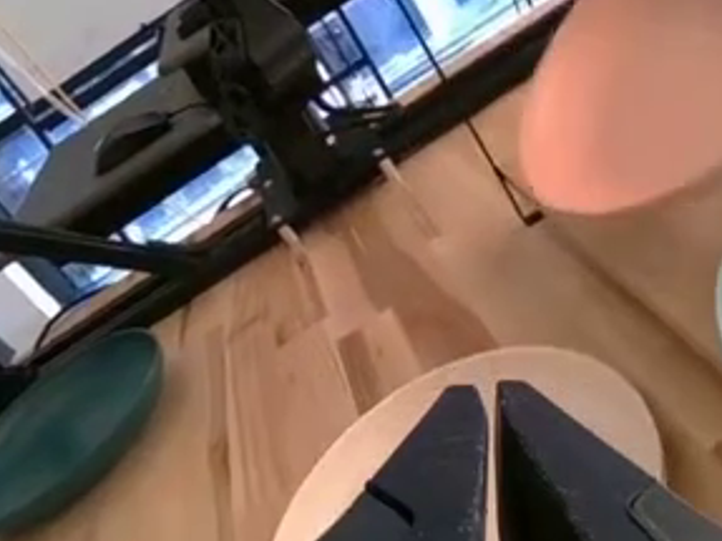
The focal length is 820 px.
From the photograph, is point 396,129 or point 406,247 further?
point 396,129

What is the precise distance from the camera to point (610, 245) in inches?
17.10

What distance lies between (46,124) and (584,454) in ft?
11.919

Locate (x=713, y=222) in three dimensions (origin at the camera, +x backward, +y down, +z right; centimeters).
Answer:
(-37.8, -2.3, 16.8)

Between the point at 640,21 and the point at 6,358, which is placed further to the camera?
the point at 6,358

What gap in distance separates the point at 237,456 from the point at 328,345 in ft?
0.308

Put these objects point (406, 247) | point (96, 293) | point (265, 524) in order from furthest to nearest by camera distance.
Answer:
point (96, 293) → point (406, 247) → point (265, 524)

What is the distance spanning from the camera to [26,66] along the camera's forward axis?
127.15 inches

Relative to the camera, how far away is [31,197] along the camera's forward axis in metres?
1.250

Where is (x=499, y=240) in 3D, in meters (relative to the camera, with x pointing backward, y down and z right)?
(-0.531, -0.020, 0.091)

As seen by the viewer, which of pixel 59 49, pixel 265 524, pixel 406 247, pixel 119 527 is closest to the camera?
pixel 265 524

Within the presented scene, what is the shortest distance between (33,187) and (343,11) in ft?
1.970

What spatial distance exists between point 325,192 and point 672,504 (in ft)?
2.227

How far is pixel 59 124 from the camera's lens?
11.208 feet

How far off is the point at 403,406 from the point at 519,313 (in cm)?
8.5

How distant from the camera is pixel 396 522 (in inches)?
2.63

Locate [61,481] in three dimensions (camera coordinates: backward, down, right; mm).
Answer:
(-557, 142, -200)

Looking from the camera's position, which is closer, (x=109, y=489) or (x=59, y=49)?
(x=109, y=489)

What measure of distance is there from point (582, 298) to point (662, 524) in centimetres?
37.9

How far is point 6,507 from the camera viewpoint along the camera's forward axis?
0.586 m

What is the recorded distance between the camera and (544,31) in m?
0.758

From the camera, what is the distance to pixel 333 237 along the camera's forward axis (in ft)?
2.253

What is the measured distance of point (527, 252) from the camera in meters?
0.500
